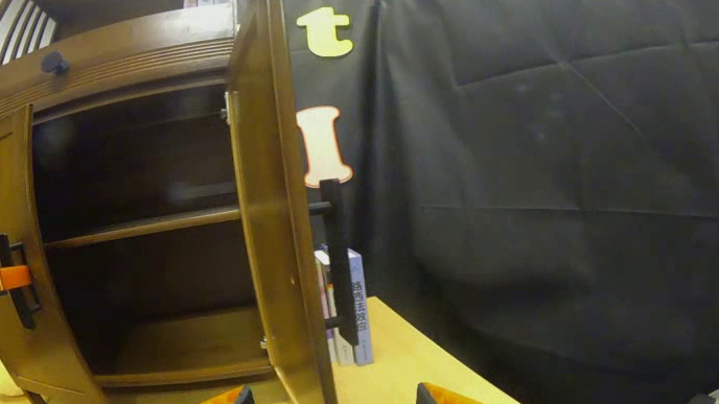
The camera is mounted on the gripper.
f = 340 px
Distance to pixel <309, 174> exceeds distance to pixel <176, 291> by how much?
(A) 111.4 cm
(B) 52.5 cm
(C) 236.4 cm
(B) 52.5 cm
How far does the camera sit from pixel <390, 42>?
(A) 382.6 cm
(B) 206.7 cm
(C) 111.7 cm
(C) 111.7 cm
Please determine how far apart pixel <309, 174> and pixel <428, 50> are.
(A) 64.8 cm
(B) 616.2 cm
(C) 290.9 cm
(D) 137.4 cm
(A) 64.8 cm
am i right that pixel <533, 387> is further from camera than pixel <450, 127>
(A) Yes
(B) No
(B) No
